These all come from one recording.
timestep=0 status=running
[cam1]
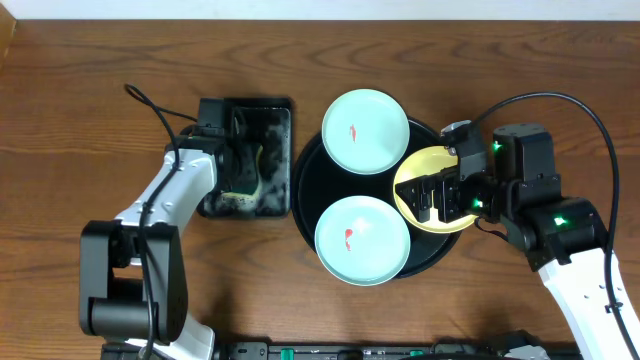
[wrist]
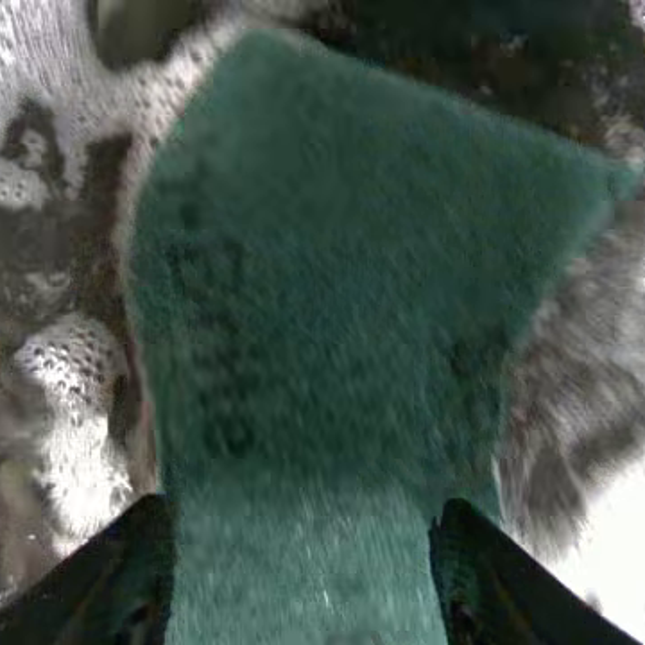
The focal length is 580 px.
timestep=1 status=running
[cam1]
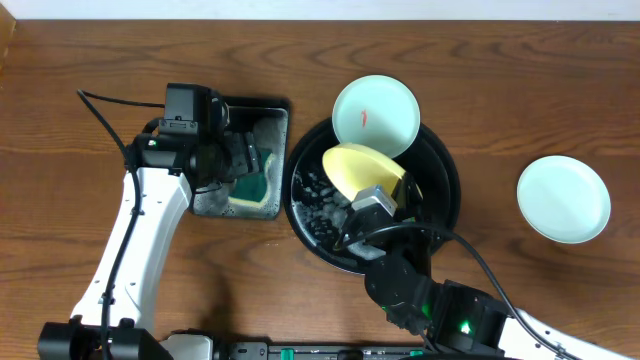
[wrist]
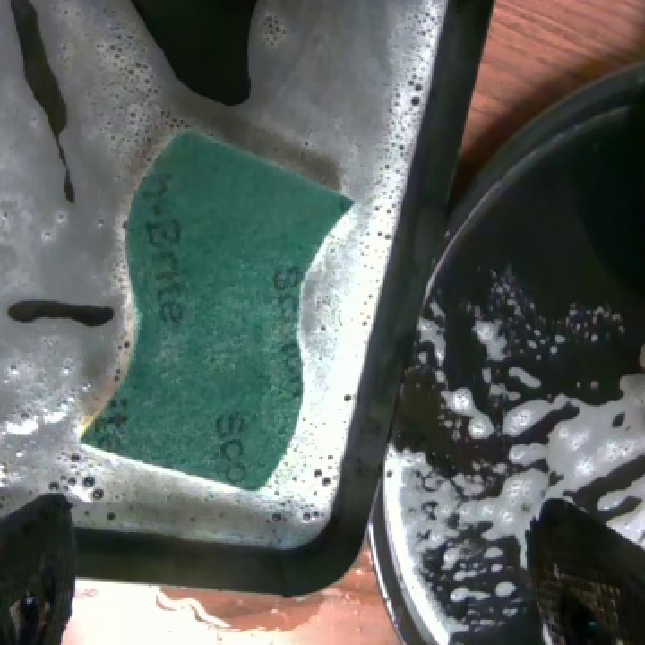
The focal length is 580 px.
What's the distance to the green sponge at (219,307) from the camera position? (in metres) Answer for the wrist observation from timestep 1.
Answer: 0.205 metres
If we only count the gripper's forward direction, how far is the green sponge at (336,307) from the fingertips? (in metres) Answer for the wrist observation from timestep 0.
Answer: 0.020 metres
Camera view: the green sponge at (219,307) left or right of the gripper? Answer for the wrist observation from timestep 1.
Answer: left
